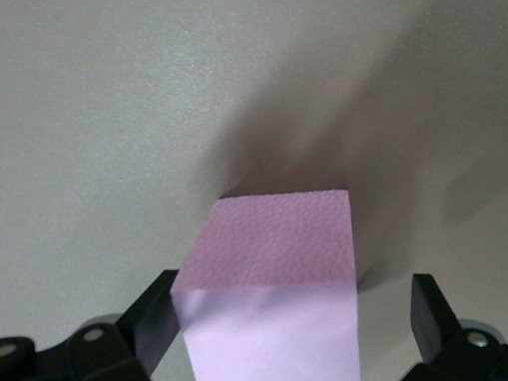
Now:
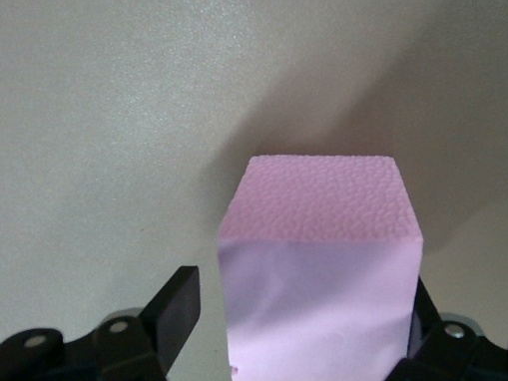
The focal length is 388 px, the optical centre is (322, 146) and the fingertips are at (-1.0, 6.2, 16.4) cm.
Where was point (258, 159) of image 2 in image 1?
[222, 202]
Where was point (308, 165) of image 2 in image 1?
[267, 205]
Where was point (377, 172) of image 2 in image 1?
[329, 208]
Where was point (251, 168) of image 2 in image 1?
[213, 213]
